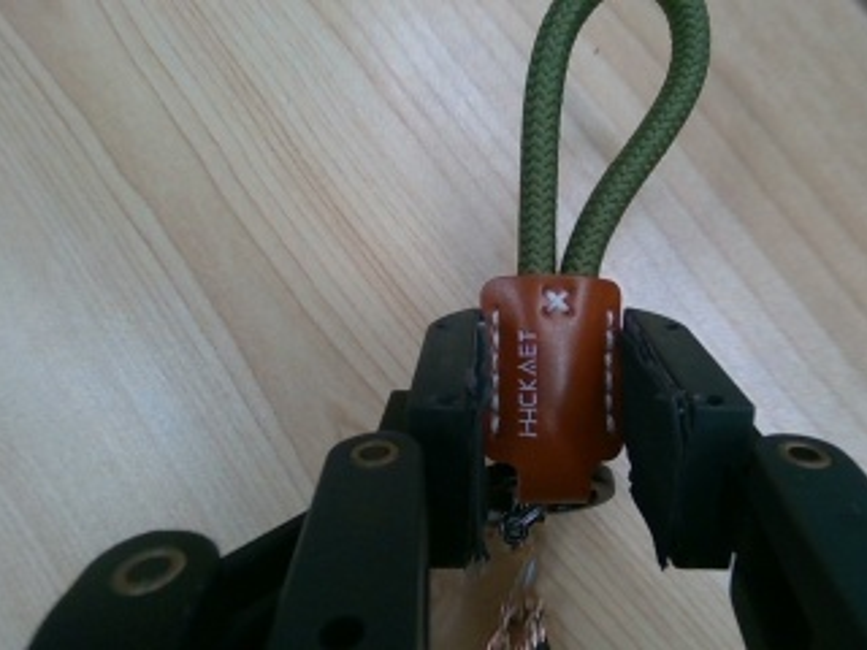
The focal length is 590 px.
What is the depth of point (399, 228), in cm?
14.9
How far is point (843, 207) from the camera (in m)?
0.150
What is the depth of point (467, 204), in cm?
15.0
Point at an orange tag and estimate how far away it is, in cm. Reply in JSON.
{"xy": [554, 423], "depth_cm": 9.6}
